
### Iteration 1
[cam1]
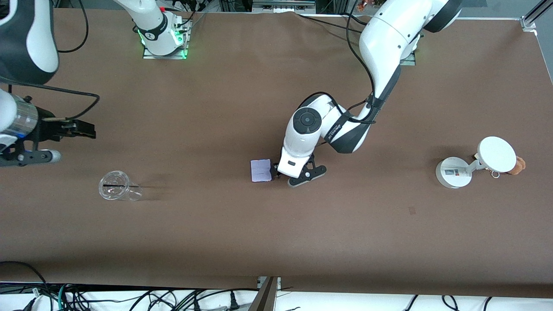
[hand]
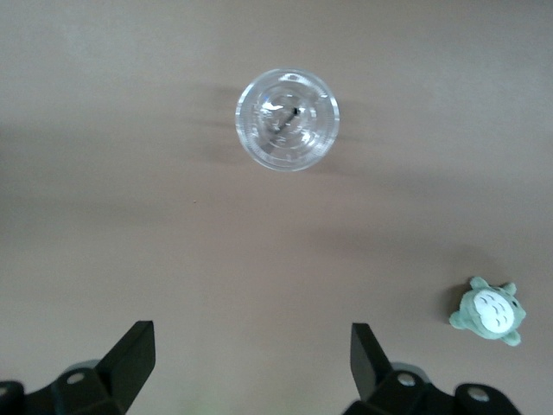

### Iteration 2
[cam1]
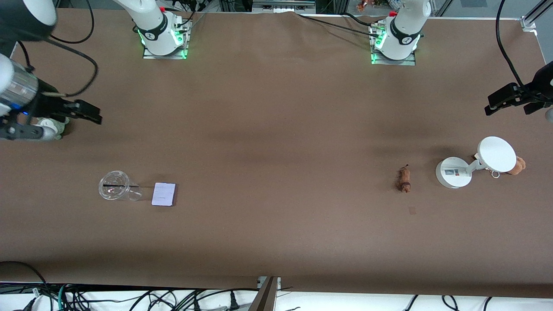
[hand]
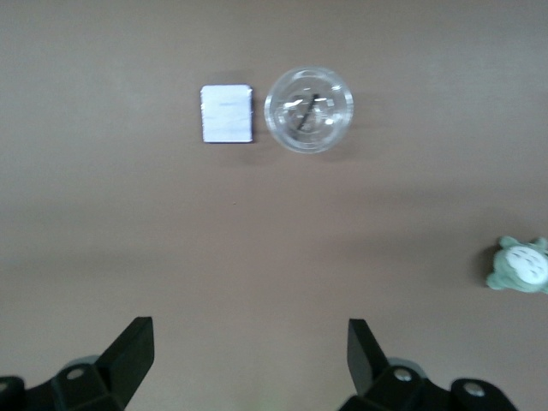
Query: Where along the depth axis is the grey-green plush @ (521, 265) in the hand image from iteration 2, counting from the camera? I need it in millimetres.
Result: approx. 515 mm
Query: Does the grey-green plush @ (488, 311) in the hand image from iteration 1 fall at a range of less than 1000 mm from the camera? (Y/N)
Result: Y
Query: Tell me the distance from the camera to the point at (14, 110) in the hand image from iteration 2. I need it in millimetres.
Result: approx. 527 mm
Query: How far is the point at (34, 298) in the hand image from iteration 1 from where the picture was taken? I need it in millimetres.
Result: approx. 544 mm
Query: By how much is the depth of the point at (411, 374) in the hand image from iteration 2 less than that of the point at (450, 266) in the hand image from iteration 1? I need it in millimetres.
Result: 434 mm
